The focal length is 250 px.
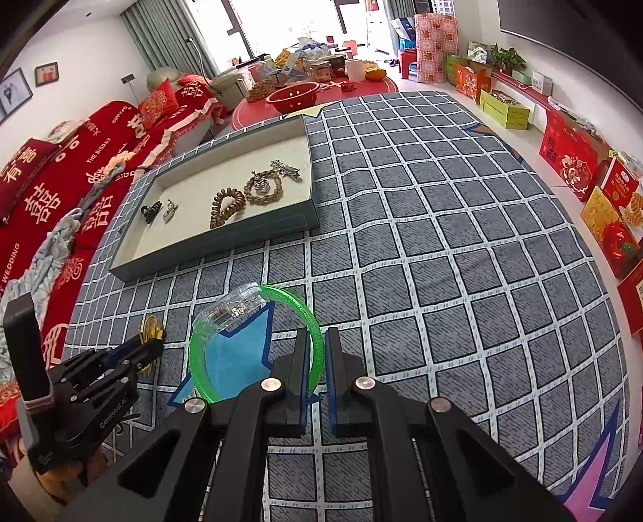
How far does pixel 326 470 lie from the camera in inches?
4.81

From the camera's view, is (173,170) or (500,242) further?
(173,170)

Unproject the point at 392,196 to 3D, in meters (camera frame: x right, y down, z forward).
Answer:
(0.076, -0.076, 0.225)

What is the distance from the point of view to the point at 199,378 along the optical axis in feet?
0.377

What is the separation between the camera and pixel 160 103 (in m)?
1.410

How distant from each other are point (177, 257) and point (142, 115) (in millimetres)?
2309

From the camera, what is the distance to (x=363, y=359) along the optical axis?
0.155 m

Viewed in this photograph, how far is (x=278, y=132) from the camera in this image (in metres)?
0.328

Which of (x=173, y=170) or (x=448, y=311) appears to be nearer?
(x=448, y=311)

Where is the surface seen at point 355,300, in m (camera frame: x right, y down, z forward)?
(0.030, 0.019, 0.182)

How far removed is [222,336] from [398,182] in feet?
0.734

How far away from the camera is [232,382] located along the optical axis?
16.9cm

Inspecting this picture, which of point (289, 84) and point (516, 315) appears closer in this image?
point (516, 315)

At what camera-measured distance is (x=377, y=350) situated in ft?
0.513

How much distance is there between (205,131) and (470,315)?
2.237m

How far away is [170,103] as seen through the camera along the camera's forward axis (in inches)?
56.63

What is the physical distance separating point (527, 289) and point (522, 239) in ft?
0.167

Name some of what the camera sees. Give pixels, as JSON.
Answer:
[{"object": "green bangle", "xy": [201, 361]}]
